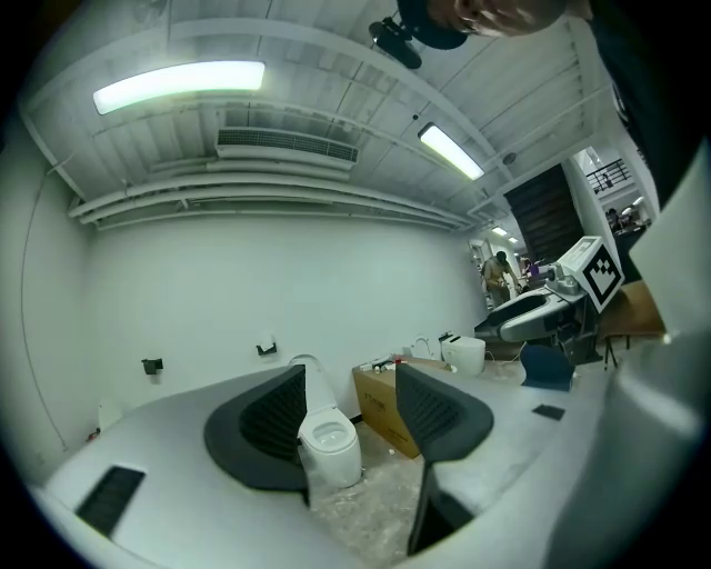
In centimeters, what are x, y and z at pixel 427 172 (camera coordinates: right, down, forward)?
(108.1, -168.6, 212.5)

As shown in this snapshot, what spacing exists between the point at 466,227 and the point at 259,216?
4.205 m

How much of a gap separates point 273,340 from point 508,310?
168.6 cm

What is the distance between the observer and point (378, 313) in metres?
2.121

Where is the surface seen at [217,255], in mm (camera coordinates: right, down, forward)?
(-1416, -309, 1427)

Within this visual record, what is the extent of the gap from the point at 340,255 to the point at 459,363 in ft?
7.647

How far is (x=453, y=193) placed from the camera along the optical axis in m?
2.688

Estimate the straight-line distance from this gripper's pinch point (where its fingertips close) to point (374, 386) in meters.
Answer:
1.536

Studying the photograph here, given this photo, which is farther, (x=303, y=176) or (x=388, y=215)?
(x=388, y=215)

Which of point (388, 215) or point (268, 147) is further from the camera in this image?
point (388, 215)

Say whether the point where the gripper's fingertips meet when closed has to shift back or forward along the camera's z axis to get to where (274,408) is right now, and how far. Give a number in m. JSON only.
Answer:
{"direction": "back", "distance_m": 0.042}

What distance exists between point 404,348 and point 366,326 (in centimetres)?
58.6

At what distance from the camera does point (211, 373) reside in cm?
116.1

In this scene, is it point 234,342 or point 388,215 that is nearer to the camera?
point 234,342

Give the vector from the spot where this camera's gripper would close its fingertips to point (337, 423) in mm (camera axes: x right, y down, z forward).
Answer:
(-152, 1077, 1018)

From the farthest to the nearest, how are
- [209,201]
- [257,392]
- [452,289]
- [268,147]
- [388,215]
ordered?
1. [452,289]
2. [388,215]
3. [209,201]
4. [268,147]
5. [257,392]

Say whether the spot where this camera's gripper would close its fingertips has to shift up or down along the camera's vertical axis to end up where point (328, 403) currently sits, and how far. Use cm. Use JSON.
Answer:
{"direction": "down", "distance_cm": 104.0}

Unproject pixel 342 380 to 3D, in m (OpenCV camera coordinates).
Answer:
(-0.136, 1.062, 1.707)

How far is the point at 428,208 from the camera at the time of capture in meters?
2.443

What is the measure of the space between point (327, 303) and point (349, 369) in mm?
788

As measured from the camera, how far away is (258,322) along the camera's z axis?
58.40 inches

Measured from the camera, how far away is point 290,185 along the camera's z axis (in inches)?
58.40

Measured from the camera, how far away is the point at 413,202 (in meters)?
2.260

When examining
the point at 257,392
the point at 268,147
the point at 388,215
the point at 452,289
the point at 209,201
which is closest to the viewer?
the point at 257,392

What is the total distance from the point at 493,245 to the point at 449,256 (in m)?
2.520

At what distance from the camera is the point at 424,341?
2.053 meters

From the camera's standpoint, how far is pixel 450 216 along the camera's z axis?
2805 millimetres
